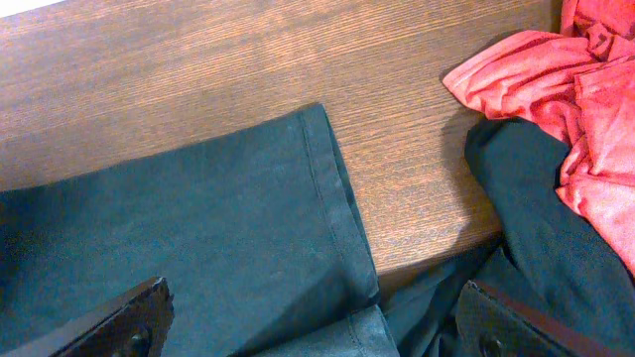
The TCP must translate sideways to align with the dark cloth near [223, 214], by 8.4 centimetres left.
The TCP must translate sideways to align with the red garment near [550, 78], by 19.8 centimetres right.
